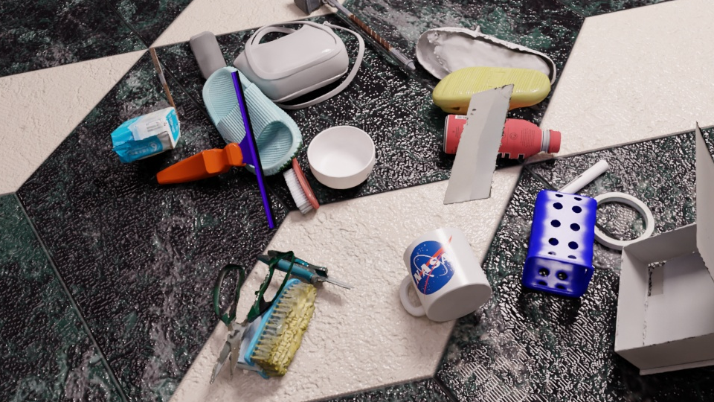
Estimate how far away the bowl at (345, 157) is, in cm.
107.6
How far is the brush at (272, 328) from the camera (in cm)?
91.7
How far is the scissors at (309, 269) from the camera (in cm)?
97.6
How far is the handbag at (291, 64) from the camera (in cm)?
124.7
